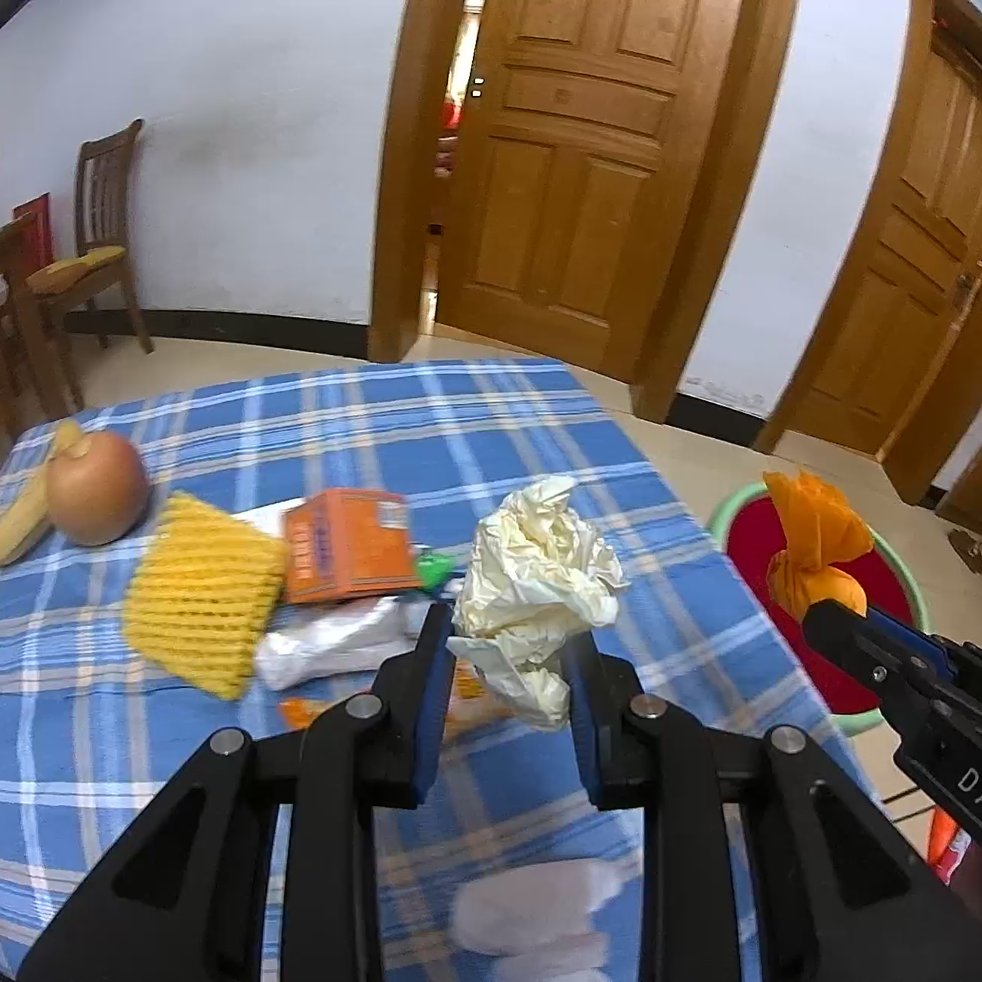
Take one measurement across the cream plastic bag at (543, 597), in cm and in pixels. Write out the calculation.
True size ≈ 3.4 cm
Edges: (470, 562), (601, 626)
Size in pixels = sqrt((601 - 470)^2 + (626 - 562)^2) = 146 px
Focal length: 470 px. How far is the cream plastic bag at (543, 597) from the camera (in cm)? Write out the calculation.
Depth = focal length * true size / size in pixels = 470 * 3.4 / 146 = 10.9 cm
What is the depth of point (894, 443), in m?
1.574
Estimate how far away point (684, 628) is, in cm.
25.0
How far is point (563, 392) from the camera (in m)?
0.415
